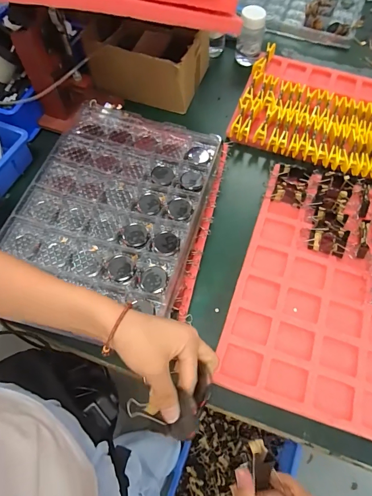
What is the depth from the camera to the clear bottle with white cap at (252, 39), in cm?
93.3
